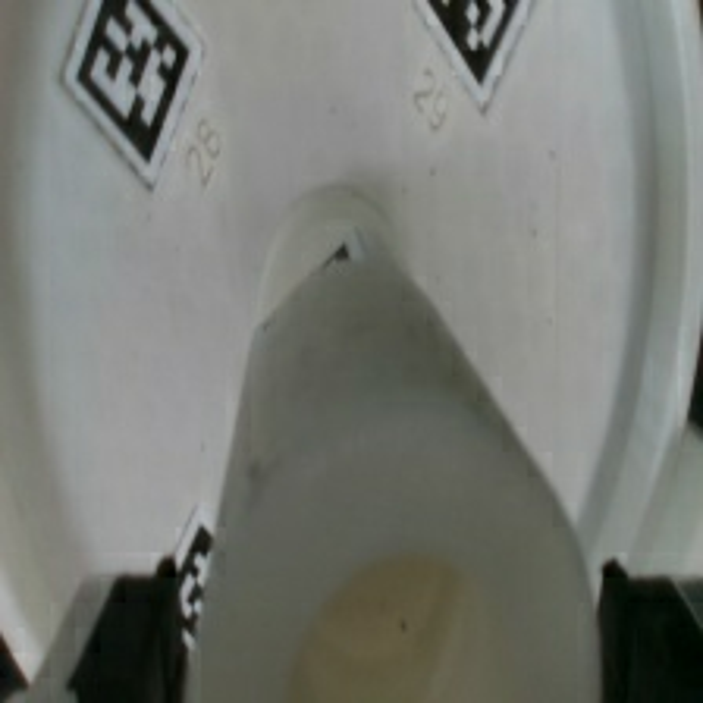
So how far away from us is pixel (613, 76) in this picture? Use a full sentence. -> The camera is separated from pixel (613, 76) by 133 mm.
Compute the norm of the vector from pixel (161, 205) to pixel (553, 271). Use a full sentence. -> The distance of pixel (161, 205) from pixel (553, 271) is about 107 mm.
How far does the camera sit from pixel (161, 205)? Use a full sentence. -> The depth at pixel (161, 205) is 127 mm.
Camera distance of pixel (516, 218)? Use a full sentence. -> The camera is separated from pixel (516, 218) by 137 mm.
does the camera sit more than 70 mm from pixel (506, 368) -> Yes.
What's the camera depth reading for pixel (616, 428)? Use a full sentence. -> Judging by eye, pixel (616, 428) is 151 mm from the camera.
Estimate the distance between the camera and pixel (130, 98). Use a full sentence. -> The camera's distance to pixel (130, 98) comes out to 123 mm.
